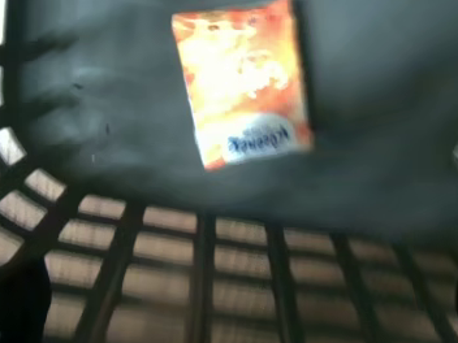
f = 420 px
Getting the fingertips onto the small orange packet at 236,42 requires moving 6 millimetres left, 23 millimetres up and 121 millimetres forward.
